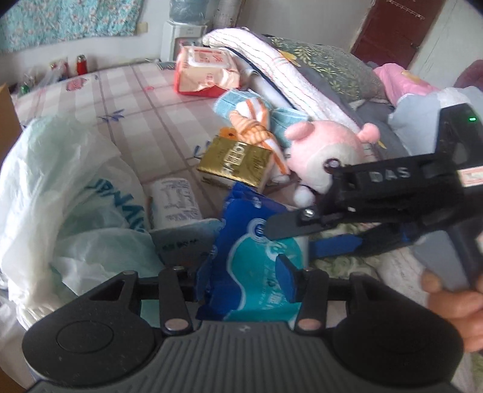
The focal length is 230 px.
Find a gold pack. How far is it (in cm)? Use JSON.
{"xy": [238, 163], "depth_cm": 24.7}
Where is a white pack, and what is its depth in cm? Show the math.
Position in the image: (175, 202)
Edges: (150, 206), (195, 197)
Apparent size = √((195 - 150)² + (206 - 197)²) = 46 px
Actual size ≈ 4.0 cm
Distance from the camera = focal length · actual size / apparent size = 230 · 4.0 / 46 = 20.0 cm
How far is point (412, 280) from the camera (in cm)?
22.9
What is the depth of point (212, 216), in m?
0.242
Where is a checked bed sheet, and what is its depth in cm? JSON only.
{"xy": [120, 100], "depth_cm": 32.3}
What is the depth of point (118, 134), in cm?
27.6
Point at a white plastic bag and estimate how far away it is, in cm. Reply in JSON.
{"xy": [63, 193], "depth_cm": 10.0}
